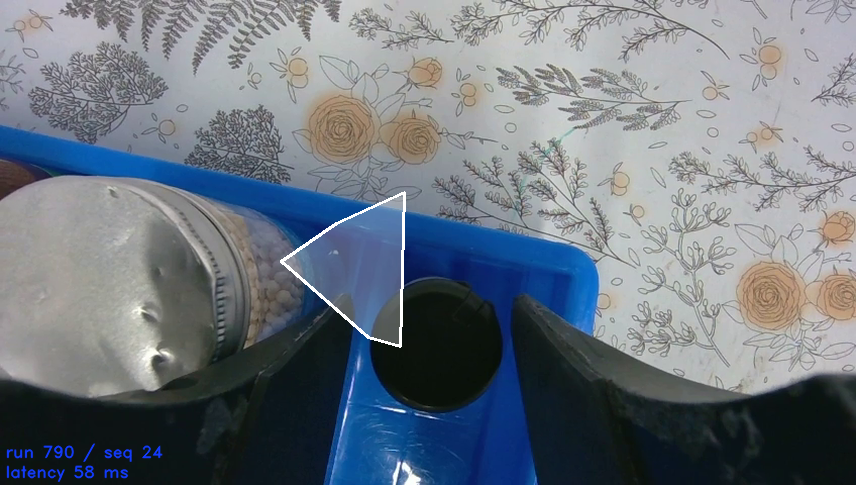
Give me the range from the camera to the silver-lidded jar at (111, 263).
0.086 meters
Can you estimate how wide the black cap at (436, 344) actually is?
0.040 meters
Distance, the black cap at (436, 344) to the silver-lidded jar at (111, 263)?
0.084 meters
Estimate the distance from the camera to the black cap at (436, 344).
0.132 meters
